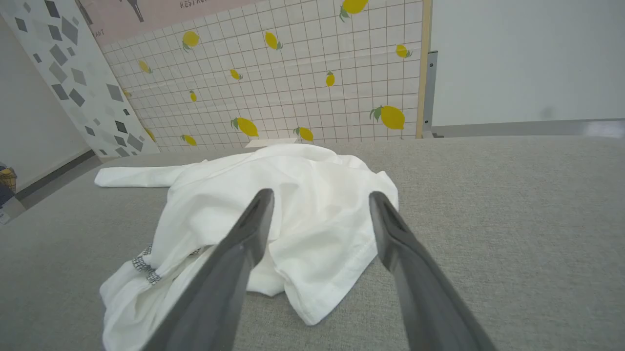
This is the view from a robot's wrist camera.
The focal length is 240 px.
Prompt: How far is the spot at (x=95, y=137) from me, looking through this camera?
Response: About 1340 mm.

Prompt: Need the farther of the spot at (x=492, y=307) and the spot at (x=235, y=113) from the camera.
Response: Farther: the spot at (x=235, y=113)

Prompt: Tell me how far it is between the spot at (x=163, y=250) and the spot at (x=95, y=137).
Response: Somewhere around 1627 mm.

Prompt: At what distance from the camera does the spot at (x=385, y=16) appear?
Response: I'd say 680 mm.

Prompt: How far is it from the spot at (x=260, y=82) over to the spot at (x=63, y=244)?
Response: roughly 752 mm

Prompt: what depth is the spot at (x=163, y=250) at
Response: Roughly 194 mm from the viewpoint.

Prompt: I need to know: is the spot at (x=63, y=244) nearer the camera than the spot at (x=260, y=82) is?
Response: Yes.

